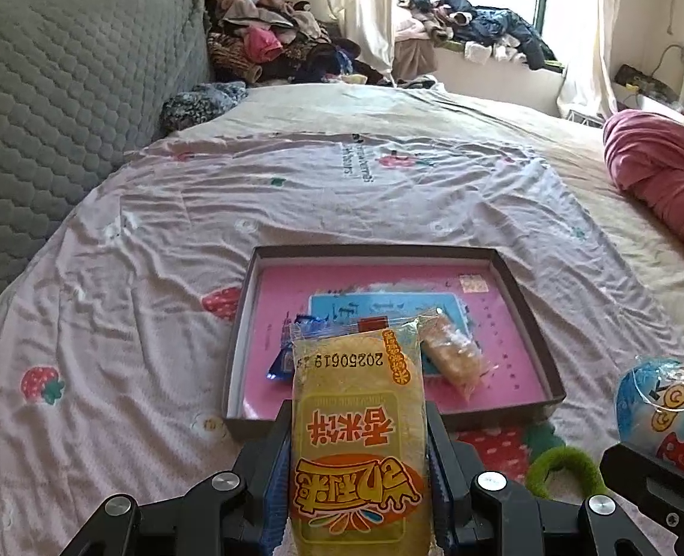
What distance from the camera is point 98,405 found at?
0.29 m

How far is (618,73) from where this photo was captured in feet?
6.80

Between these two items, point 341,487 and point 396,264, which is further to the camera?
point 396,264

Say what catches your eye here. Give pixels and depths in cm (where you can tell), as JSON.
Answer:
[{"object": "yellow snack packet", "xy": [360, 444], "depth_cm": 9.2}, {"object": "shallow dark tray", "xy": [530, 324], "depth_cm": 36.3}, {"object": "bed sheet", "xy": [128, 276], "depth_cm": 44.5}, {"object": "green fuzzy ring", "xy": [563, 465]}, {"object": "grey quilted headboard", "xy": [9, 132]}]

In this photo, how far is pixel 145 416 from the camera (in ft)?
0.96

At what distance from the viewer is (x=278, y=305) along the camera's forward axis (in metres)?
0.41

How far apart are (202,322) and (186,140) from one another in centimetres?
58.0

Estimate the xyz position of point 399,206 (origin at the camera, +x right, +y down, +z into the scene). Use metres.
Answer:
(0.089, -0.112, 0.565)

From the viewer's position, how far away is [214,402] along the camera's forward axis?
1.044 feet

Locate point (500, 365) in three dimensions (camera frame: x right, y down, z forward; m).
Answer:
(0.162, 0.087, 0.346)

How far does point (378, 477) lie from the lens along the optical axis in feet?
0.28

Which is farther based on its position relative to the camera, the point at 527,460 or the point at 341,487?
the point at 527,460

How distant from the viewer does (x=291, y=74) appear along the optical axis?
1598mm

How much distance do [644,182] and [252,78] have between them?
5.076 feet

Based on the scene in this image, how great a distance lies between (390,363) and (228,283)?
364mm

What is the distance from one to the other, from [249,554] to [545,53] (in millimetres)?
3339

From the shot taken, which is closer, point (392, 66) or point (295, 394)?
point (295, 394)

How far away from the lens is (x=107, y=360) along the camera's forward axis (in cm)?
34.0
